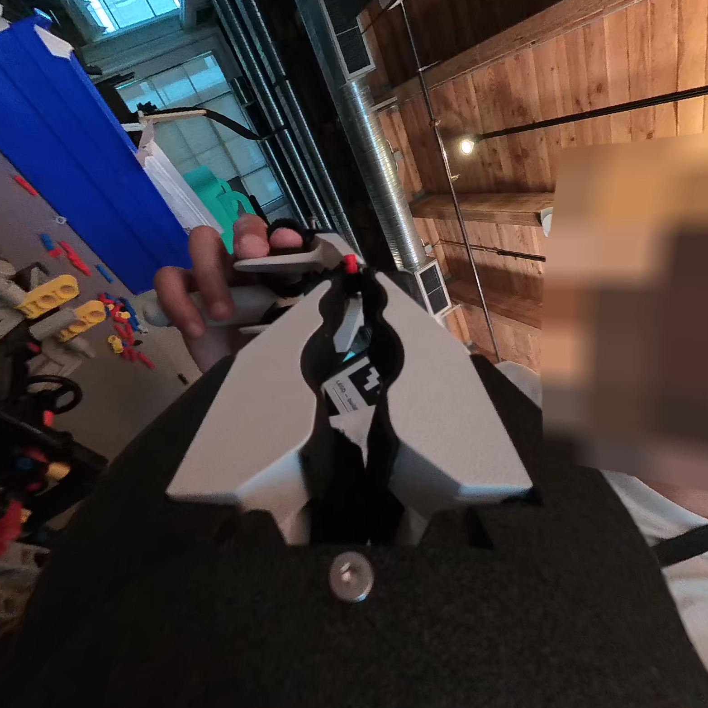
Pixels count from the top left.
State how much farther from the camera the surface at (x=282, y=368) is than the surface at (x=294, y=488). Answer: 21 millimeters
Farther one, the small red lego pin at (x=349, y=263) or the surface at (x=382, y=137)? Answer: the surface at (x=382, y=137)
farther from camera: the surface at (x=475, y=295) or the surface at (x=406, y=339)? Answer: the surface at (x=475, y=295)
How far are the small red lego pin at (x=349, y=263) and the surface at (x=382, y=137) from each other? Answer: 4048 millimeters
